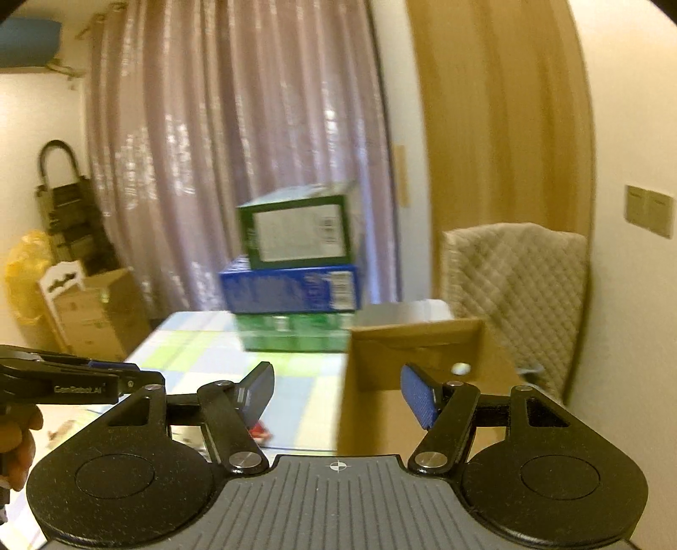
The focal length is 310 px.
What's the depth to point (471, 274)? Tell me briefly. It's roughly 70.1 cm from the lens.
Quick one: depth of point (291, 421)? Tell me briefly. Estimated at 48.2 cm.
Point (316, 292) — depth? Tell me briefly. Estimated at 59.0 cm.
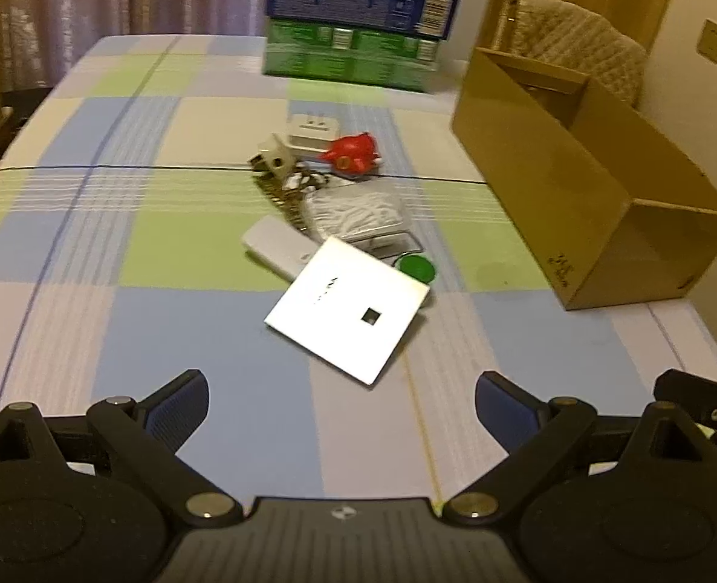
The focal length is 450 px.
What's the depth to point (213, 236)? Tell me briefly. It's roughly 37.9 cm from the lens.
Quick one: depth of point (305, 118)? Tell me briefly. Estimated at 48.8 cm.
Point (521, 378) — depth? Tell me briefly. Estimated at 33.5 cm.
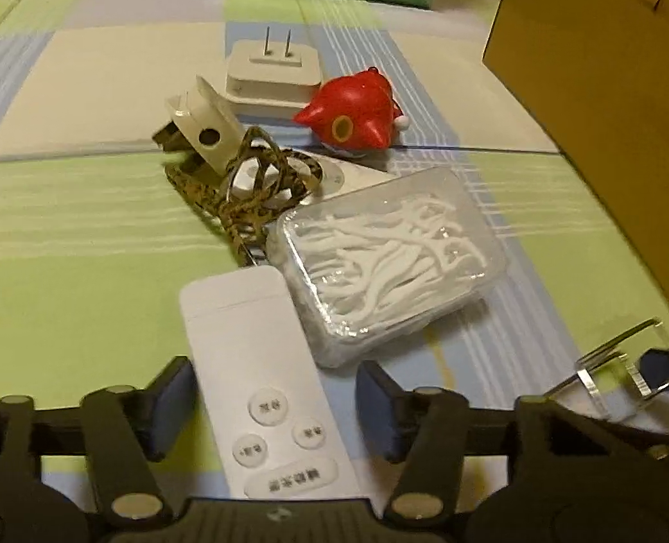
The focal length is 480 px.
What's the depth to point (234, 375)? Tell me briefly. It's roughly 13.9 cm from the lens.
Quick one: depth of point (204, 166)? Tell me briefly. Estimated at 23.2 cm.
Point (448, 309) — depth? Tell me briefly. Estimated at 18.8 cm.
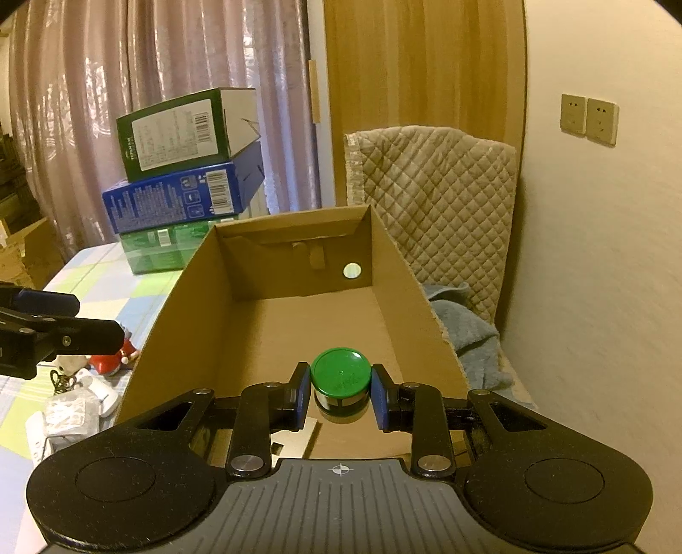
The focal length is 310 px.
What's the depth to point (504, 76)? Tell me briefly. It's roughly 56.5 cm from the lens.
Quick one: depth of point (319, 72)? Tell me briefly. Estimated at 73.0 cm.
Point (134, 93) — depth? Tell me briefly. Estimated at 104.9 cm.
